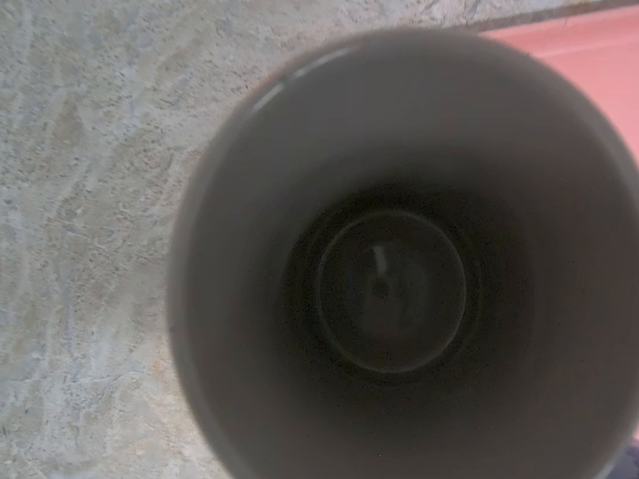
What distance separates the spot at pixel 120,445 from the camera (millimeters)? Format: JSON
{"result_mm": 203}
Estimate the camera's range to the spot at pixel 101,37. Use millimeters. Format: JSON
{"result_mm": 194}
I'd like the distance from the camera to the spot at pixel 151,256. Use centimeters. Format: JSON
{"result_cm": 19.6}
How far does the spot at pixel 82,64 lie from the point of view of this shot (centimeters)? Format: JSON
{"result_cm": 19.6}
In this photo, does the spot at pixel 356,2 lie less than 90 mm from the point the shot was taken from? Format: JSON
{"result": false}
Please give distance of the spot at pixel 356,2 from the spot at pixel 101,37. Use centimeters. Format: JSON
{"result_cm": 11.0}
